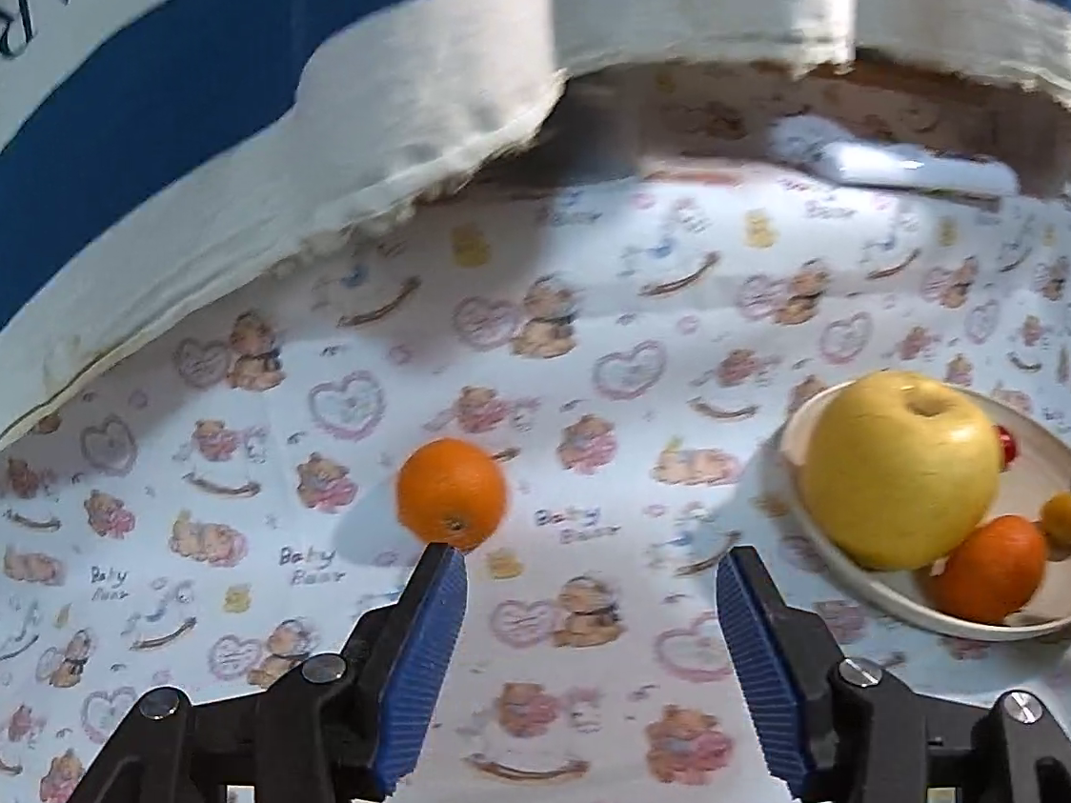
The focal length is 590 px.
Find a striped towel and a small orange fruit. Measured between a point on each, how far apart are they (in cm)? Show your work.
Striped towel: pixel (168, 30), depth ≈ 12.4 cm
Small orange fruit: pixel (454, 493), depth ≈ 24.3 cm
Gap in the image plane ≈ 18.0 cm
Depth gap = 24.3 - 12.4 = 11.9 cm
Straight-line distance = √(gap in the image plane² + depth gap²) = √(18.0² + 11.9²) = 21.6 cm
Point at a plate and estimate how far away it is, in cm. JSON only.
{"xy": [1046, 468], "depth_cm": 26.8}
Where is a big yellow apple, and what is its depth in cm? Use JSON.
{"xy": [903, 459], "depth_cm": 19.1}
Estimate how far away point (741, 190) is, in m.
0.256
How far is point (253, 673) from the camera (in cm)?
20.0
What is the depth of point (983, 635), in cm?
17.5
